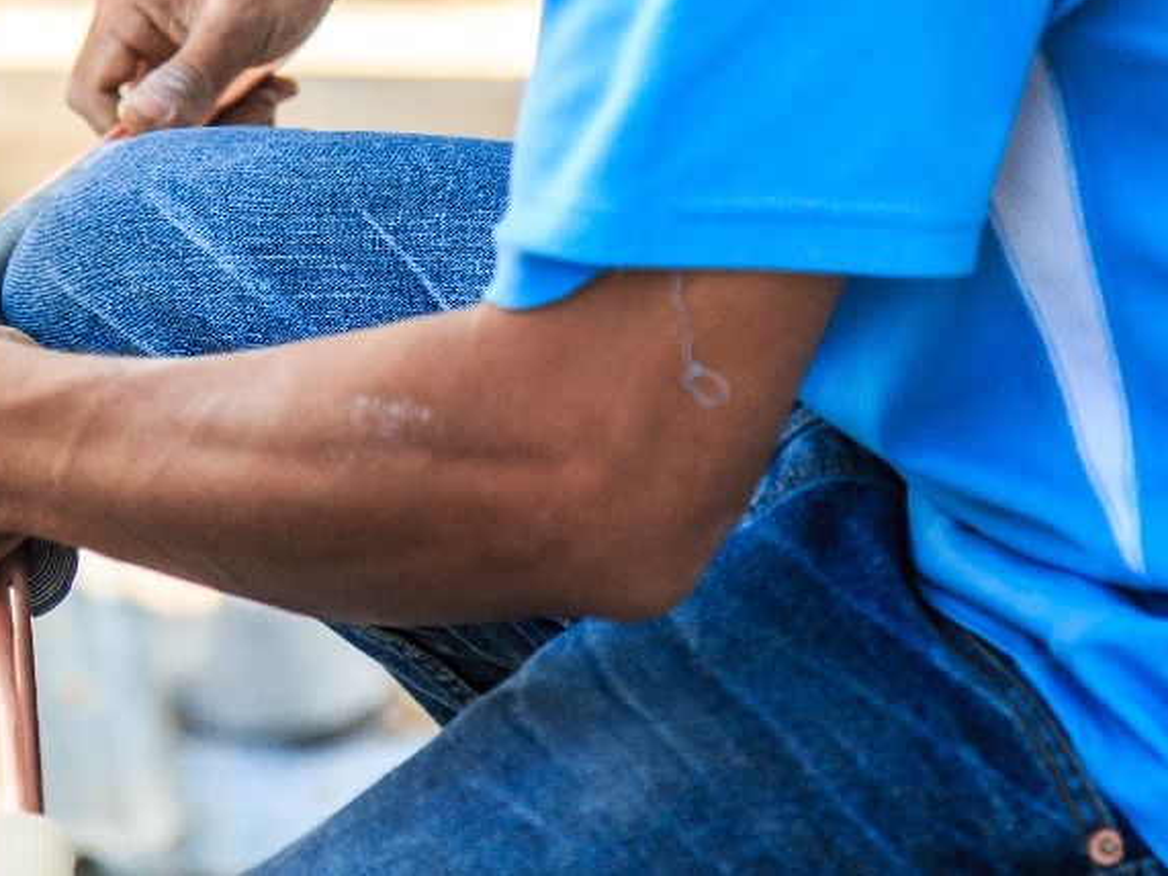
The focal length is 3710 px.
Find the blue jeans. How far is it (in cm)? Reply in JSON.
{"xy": [588, 703], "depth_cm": 135.0}
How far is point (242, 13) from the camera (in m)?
1.673
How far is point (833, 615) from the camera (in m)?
1.354
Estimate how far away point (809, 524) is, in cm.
138.9
